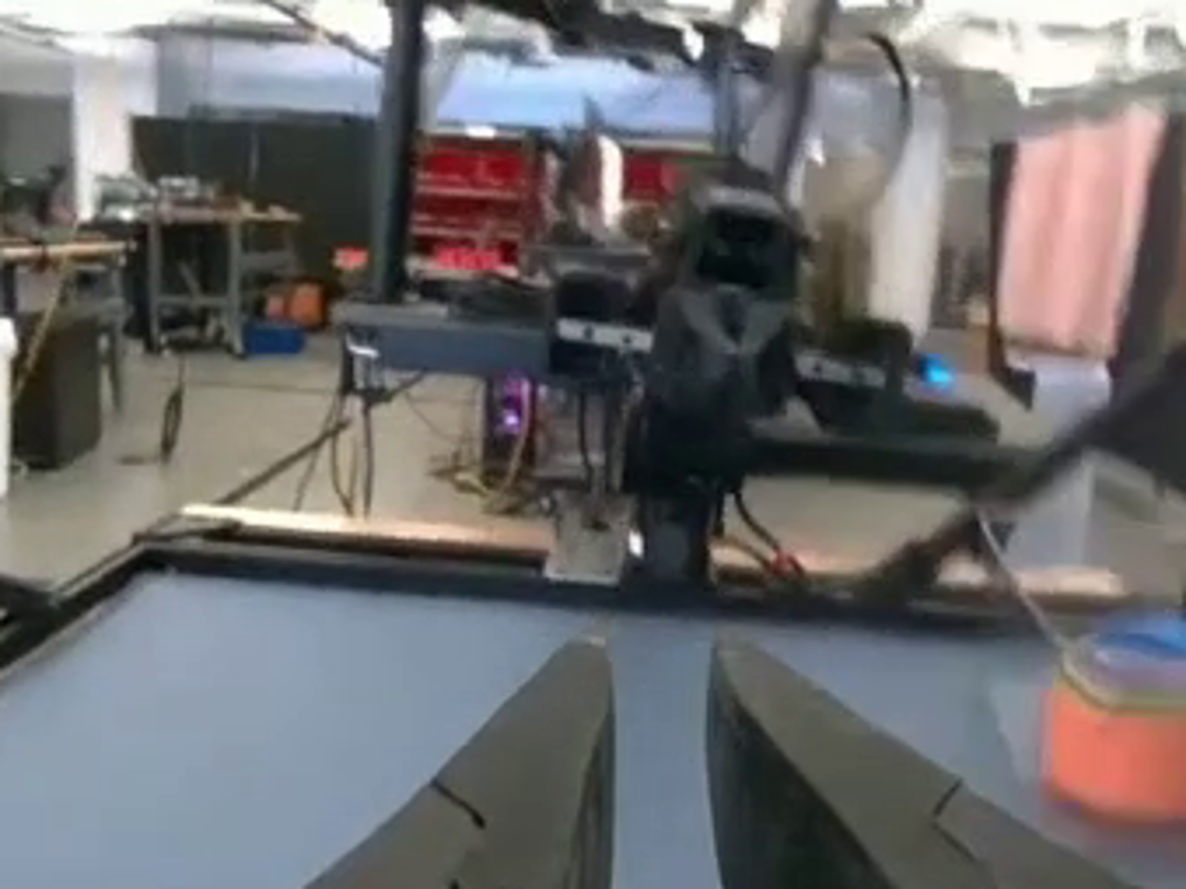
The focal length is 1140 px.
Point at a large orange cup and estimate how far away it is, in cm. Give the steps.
Position in the image: (1135, 736)
Endpoints: (1138, 624), (1138, 824)
Apparent span = 824 − 624 = 200 px
Actual span ≈ 9.0 cm
Depth = focal length × actual span / apparent span = 1140 × 9.0 / 200 = 51.3 cm
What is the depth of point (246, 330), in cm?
563.3
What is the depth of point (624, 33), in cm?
129.1
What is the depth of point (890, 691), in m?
0.65
